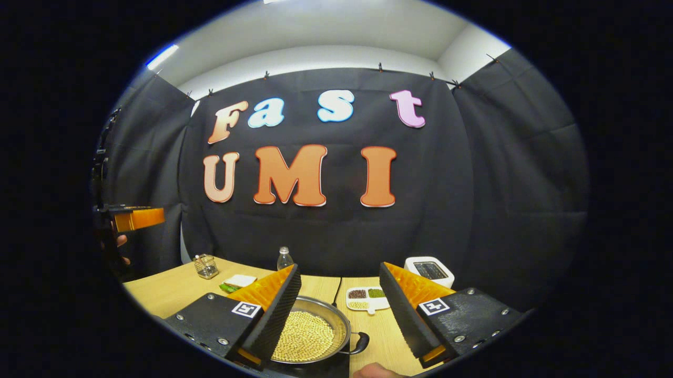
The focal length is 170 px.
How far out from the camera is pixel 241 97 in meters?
0.80

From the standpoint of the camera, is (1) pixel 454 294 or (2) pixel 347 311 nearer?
(1) pixel 454 294

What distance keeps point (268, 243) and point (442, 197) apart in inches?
34.71

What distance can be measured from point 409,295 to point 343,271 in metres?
0.74

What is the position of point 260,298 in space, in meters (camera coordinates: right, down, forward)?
(-0.050, 0.076, 0.079)

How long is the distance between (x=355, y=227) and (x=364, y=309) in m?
0.41

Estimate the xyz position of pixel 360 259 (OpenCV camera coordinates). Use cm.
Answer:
(10.3, 34.5, 73.2)

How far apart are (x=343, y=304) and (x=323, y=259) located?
1.043 ft

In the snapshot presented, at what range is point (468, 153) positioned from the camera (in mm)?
694

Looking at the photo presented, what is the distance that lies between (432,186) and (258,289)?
0.80m

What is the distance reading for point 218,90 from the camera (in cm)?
81.8

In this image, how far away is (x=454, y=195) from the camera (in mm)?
687

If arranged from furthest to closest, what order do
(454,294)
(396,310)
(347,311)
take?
(347,311), (396,310), (454,294)

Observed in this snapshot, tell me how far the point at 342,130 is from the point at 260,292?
774 mm

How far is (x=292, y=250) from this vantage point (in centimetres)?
75.5

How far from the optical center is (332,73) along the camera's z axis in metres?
0.78

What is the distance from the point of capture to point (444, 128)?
0.72 meters

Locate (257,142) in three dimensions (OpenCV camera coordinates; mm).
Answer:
(-421, -305, 763)

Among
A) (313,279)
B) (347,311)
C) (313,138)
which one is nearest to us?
(347,311)

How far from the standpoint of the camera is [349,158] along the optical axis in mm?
739

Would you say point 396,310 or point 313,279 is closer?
point 396,310

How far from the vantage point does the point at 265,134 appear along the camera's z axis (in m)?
0.76

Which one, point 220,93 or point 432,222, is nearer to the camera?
point 432,222
